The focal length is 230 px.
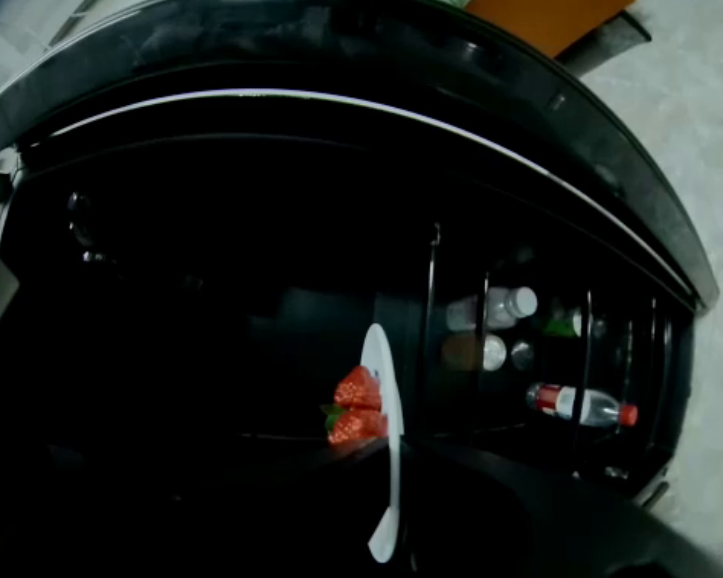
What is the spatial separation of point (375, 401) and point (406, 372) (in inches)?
11.01

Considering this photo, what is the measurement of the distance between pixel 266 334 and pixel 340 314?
0.130 meters

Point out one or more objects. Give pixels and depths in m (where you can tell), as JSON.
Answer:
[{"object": "plate", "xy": [389, 389]}, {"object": "strawberries", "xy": [359, 417], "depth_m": 0.117}]

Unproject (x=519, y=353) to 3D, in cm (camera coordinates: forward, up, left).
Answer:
(31.7, -10.3, -26.0)

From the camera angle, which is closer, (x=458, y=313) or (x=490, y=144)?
(x=490, y=144)

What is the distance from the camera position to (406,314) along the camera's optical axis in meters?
0.397

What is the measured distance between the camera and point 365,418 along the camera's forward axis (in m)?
0.115

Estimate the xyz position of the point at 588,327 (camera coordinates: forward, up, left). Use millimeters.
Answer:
(181, -36, -249)

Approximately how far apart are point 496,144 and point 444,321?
14.22 inches

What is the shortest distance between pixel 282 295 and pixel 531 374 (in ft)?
1.775

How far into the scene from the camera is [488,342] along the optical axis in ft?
1.005

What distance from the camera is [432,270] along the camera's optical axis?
0.149 meters

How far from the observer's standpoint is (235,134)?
0.329 feet

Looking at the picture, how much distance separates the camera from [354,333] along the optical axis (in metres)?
0.386

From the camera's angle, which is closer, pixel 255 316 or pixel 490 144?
pixel 490 144

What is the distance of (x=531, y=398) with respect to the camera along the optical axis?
0.365 m

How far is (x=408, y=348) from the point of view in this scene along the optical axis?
39.1 centimetres
